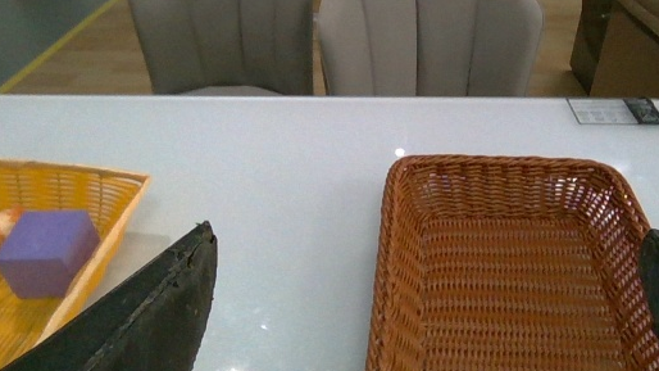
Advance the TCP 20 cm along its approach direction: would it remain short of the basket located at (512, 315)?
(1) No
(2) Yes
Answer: 2
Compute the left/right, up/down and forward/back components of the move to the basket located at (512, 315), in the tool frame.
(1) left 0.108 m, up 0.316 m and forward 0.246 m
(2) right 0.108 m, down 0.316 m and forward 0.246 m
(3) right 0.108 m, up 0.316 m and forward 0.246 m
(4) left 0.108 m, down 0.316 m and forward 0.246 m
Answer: 2
